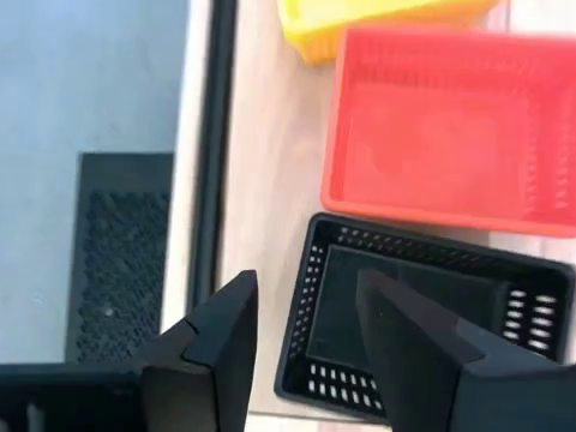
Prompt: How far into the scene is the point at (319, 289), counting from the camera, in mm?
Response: approximately 288 mm

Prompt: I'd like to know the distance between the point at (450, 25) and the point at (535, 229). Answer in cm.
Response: approximately 14.7 cm

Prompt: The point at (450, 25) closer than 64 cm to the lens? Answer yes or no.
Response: yes

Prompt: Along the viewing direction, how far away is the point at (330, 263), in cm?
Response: approximately 29.1 cm

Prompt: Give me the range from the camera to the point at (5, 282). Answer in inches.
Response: approximately 49.1 in

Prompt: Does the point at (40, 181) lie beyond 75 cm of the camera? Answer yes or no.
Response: yes

